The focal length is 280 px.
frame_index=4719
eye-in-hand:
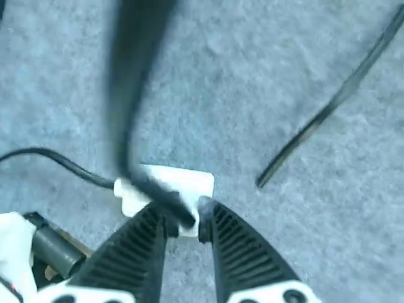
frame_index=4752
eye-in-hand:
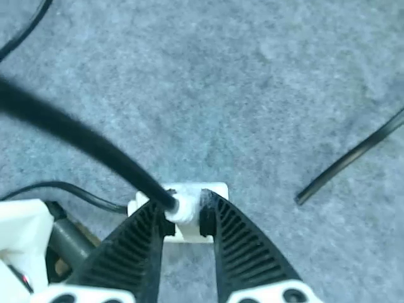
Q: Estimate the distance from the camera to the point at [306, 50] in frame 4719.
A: ~145 mm.
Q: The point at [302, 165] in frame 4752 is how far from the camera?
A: ~203 mm.
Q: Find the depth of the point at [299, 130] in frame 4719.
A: ~148 mm.
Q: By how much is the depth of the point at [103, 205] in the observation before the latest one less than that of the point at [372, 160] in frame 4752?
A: 28 mm.
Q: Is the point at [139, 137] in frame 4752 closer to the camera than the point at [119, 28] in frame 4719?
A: No.
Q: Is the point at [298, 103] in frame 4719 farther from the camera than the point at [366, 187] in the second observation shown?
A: No.
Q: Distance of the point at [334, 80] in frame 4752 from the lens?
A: ~196 mm.
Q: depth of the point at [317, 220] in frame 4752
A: ~202 mm.
